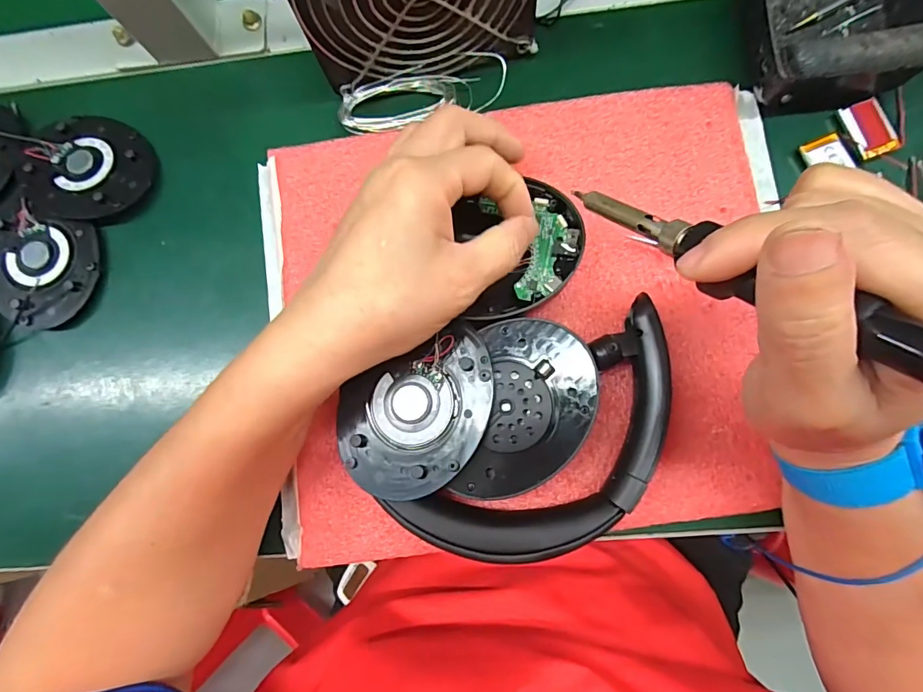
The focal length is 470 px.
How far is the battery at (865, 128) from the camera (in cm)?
25.0
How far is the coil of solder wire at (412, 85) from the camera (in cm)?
26.6
